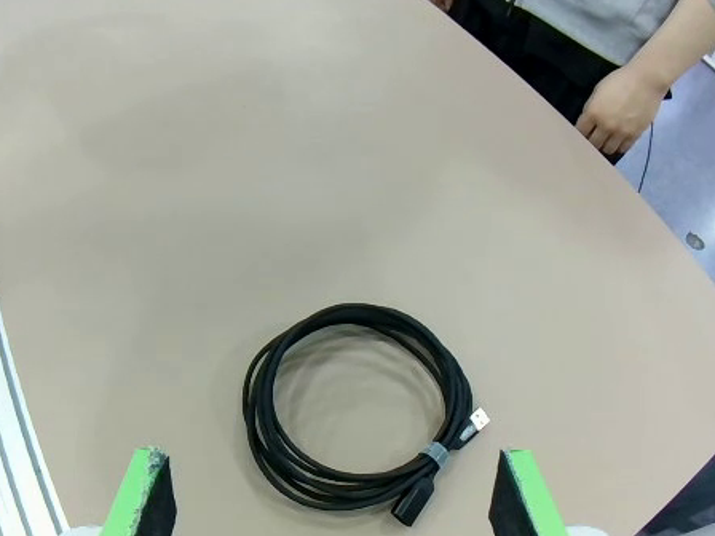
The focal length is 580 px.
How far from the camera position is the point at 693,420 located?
0.422 m

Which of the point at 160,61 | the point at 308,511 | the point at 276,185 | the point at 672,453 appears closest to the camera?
the point at 308,511

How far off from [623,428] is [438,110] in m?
0.362

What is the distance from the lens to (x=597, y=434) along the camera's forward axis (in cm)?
40.5

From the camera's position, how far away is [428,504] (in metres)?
0.360

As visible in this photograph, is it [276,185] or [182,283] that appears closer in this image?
[182,283]

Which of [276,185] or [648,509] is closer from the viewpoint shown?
[648,509]

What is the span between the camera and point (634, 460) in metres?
0.396

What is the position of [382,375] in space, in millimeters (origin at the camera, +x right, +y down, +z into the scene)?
(18, 77, 410)

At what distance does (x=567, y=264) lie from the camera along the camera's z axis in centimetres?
49.5

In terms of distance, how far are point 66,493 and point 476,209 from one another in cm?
40.8

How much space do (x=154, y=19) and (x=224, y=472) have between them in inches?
22.03

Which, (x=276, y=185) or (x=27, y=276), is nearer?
(x=27, y=276)

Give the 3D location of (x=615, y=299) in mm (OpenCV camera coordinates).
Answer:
(231, 24, 481)

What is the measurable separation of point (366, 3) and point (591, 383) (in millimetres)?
547

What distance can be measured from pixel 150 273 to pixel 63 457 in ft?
0.524

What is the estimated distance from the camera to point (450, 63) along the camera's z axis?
0.649m

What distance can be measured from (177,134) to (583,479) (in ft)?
1.523

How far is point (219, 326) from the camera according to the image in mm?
416

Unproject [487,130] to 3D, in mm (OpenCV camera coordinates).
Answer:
(137, -145, 584)

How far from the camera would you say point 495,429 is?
0.397 metres

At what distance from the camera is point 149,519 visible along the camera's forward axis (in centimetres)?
10.5

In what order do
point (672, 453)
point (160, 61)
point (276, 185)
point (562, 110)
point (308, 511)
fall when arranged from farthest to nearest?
point (562, 110), point (160, 61), point (276, 185), point (672, 453), point (308, 511)
